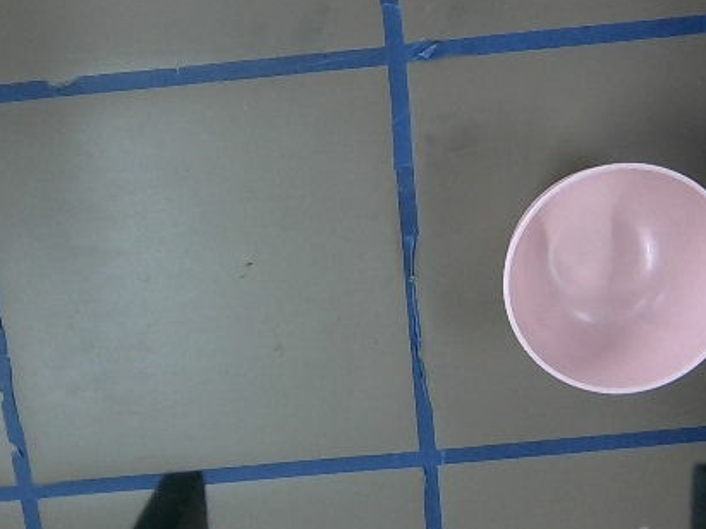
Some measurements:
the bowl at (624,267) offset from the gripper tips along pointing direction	292mm
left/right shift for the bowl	Right: 121mm
